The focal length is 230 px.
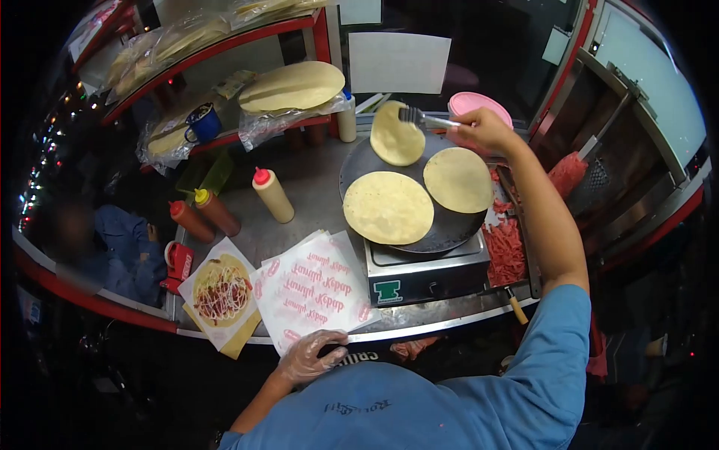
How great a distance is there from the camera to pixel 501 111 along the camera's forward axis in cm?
57.9

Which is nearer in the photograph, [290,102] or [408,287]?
[290,102]

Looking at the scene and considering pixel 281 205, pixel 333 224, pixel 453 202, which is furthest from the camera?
pixel 333 224

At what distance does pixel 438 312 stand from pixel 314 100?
0.55 meters

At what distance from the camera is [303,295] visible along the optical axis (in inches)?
21.41

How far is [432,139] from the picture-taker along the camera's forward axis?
0.54m

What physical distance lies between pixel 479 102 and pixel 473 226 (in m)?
0.47

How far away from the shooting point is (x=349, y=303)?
1.760 feet

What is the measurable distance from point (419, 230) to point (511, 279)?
29.5cm

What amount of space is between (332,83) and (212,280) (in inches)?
23.68

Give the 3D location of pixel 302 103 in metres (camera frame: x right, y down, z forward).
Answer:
(-0.124, -0.249, 0.391)

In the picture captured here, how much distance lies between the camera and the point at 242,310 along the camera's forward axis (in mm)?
521

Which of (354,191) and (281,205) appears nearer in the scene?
(354,191)

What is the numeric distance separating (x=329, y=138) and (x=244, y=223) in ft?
1.33

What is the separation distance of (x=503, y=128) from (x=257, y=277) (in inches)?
25.68

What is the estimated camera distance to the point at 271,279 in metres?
0.56

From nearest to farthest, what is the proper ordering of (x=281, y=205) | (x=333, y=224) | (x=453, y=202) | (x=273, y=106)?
(x=273, y=106), (x=453, y=202), (x=281, y=205), (x=333, y=224)

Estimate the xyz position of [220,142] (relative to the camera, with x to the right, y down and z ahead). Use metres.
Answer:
(-0.345, -0.210, 0.439)

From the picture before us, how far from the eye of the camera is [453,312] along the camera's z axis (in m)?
0.52

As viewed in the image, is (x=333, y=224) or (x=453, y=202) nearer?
(x=453, y=202)

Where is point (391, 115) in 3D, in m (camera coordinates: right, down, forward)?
(0.059, -0.260, 0.474)

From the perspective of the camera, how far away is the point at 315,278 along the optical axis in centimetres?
56.2

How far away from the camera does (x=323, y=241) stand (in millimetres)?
602
